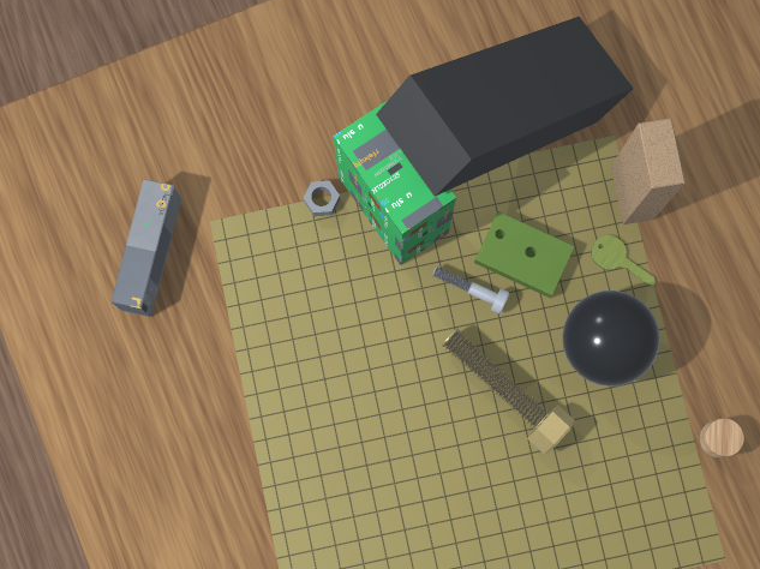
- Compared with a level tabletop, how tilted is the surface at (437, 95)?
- 37 deg.
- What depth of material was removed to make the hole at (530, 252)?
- 0.01 m.
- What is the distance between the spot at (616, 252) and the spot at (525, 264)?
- 0.08 m.
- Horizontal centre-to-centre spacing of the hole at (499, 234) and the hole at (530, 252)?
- 0.03 m.
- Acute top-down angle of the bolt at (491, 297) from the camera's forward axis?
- 63 deg.
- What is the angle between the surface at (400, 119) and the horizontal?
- 53 deg.
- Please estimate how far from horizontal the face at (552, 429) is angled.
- 0 deg.
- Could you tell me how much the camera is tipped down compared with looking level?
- 80 deg.
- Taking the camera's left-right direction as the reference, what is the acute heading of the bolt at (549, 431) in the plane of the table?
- 43 deg.
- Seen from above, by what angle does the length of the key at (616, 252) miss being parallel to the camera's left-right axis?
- 45 deg.
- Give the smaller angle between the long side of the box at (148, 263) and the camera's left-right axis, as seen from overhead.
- 77 deg.
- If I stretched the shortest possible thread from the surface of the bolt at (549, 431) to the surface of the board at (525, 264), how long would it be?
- 0.06 m.
